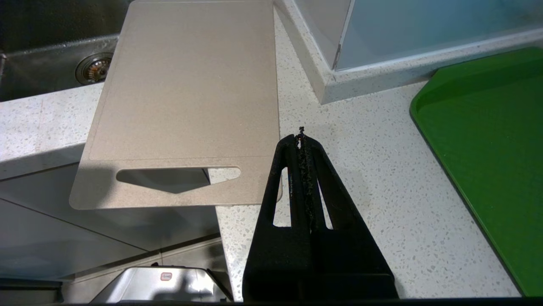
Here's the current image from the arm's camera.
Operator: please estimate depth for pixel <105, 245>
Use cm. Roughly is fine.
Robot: 75 cm.
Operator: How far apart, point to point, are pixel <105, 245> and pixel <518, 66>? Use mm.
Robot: 962 mm.
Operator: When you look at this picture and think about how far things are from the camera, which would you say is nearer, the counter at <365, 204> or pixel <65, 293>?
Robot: The counter at <365, 204>.
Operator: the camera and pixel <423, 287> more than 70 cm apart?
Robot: No.
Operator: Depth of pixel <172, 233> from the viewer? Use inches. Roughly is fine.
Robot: 32 in.
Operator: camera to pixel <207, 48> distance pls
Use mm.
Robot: 428 mm.
